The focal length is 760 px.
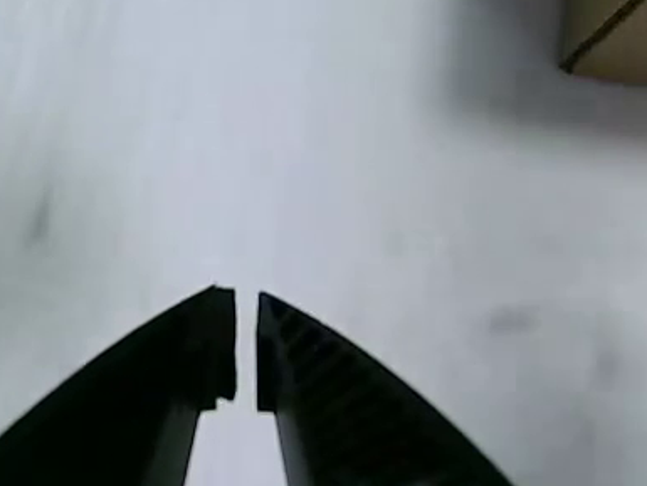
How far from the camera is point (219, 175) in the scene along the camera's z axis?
20.1cm

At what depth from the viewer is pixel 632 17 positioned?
181 millimetres

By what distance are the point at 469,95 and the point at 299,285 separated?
72 mm

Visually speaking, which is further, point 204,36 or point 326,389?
point 204,36

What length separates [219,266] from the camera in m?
0.197

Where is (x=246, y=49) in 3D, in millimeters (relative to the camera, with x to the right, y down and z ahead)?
(-22, -54, 208)

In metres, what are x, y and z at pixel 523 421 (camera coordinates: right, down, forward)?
(0.050, 0.045, 0.197)

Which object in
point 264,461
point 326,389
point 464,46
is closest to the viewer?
point 326,389

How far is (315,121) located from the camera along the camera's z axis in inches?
8.13

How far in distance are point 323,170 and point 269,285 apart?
0.034 metres

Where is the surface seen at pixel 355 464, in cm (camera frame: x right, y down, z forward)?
(0.4, 2.7, 9.5)

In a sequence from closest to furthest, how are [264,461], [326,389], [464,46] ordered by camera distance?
[326,389], [264,461], [464,46]

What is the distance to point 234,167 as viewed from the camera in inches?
7.95

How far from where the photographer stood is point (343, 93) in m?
0.209

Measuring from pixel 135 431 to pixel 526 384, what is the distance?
12.7 cm

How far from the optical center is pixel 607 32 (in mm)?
191

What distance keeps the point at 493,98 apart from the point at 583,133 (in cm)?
2.6

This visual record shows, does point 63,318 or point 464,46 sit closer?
point 63,318

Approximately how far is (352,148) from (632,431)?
101 mm

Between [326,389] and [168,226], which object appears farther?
[168,226]

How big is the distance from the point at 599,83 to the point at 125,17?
0.134 m

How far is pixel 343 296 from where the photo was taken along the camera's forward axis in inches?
7.81

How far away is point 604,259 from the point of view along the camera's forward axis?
20.8 centimetres
